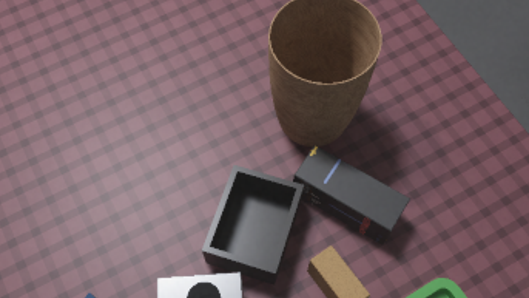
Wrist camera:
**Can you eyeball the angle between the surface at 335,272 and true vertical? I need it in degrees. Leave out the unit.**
90

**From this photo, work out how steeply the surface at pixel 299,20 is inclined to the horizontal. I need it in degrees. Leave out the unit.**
89

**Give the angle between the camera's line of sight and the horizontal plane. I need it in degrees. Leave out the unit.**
63

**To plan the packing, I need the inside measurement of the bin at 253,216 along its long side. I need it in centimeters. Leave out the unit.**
7.3

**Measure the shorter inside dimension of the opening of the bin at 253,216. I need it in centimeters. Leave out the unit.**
5.5

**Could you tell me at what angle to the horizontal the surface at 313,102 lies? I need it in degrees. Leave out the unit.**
89

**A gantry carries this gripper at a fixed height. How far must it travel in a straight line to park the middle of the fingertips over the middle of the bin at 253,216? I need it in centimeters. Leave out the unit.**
16.0

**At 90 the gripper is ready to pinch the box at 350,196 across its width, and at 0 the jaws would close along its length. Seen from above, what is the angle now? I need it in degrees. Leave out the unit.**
33

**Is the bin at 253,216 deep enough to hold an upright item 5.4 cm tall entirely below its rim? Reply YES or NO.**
NO

